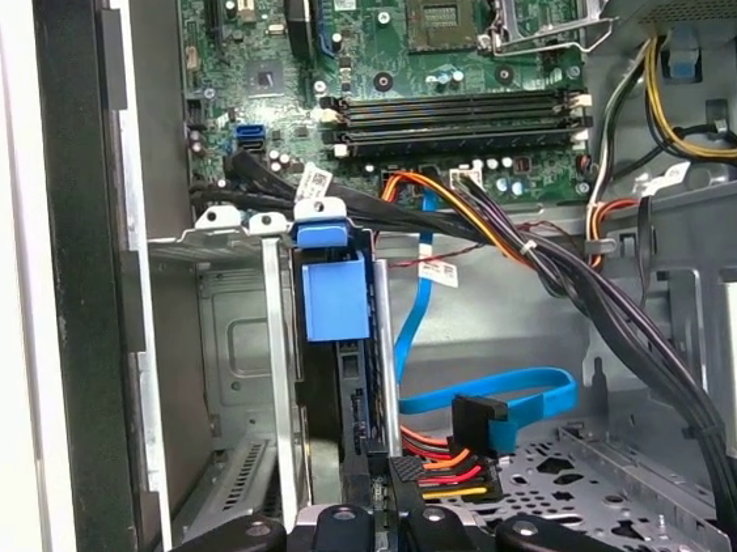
What's the z-distance of the surface at (169, 62) from the camera? Answer: I'd say 284mm.
What's the z-distance of the surface at (406, 161) from the camera? Answer: The surface at (406, 161) sits about 314mm away.
I'd like the distance from the camera to the surface at (721, 18). Answer: Depth: 303mm.
Looking at this photo, is the surface at (478, 170) or the surface at (152, 538) farther from where the picture was taken? Answer: It's the surface at (478, 170).
How far into the scene is the surface at (361, 106), counting from the camera? Answer: I'd estimate 312mm.
From the camera, how far is the surface at (670, 429)? Answer: The camera is 277mm from the surface at (670, 429).
